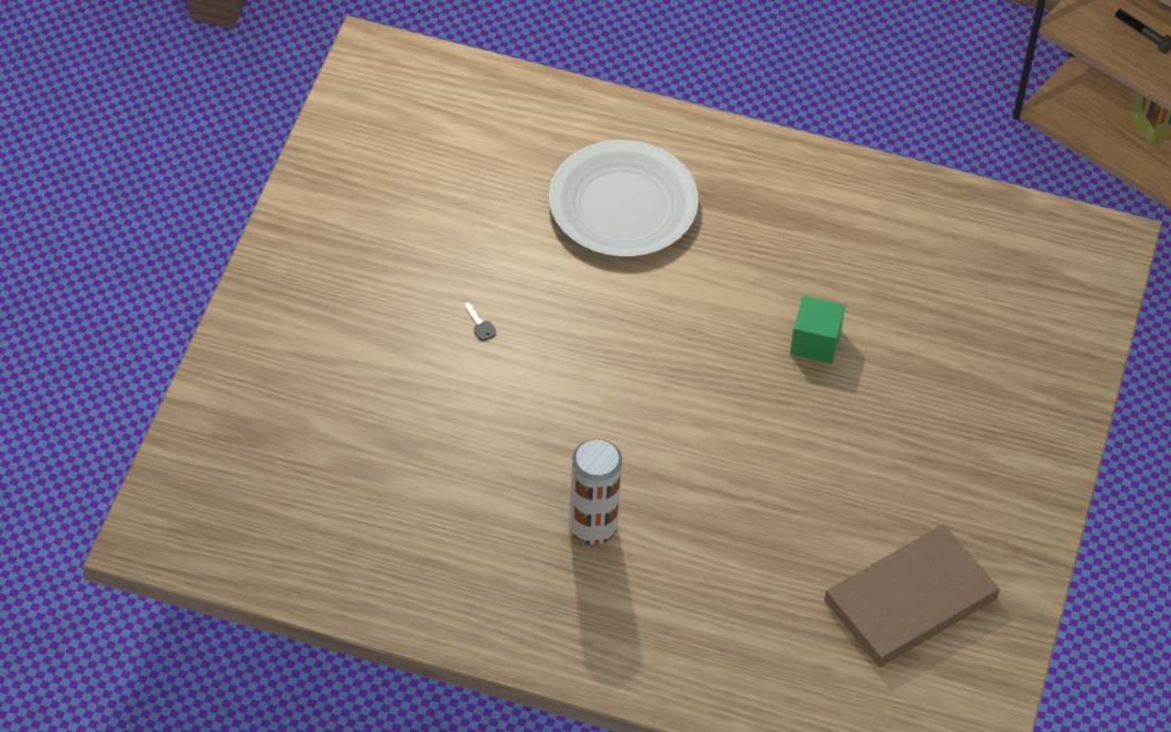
Checking: how far is the plate near (623, 198) from my camera right now (cm)?
=> 366
For this image, determine the depth of the spot at (227, 226). [cm]
=> 481
the camera and the box near (911, 595) less than 100 centimetres apart? True or false?
=> False.
What distance separates the key near (481, 326) from the camera (cm)?
=> 354
How far away from the viewer does the spot at (438, 318) sit (cm)?
=> 355
How do the can near (595, 491) and the spot at (37, 708) compare, which is closer to the camera?
=> can near (595, 491)
What's the length of the vector from the key near (481, 326) to the plate near (623, 198) (cm)?
=> 25
